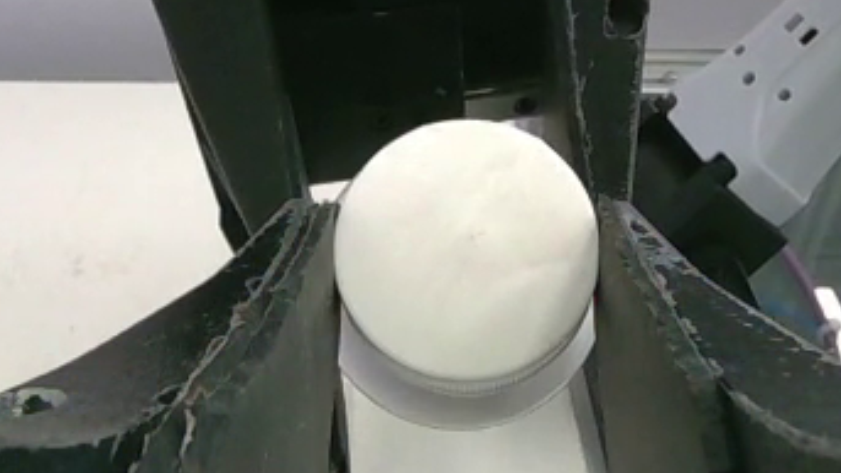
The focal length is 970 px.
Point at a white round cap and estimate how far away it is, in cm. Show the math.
Position in the image: (467, 224)
Opposite edges: (467, 121), (467, 425)
Size in pixels = 425 - 121 = 304 px
Real size ≈ 4.5 cm
Depth = focal length × real size / size in pixels = 970 × 4.5 / 304 = 14.4 cm
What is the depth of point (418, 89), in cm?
21.5
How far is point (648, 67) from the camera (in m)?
0.726
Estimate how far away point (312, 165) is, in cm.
22.4
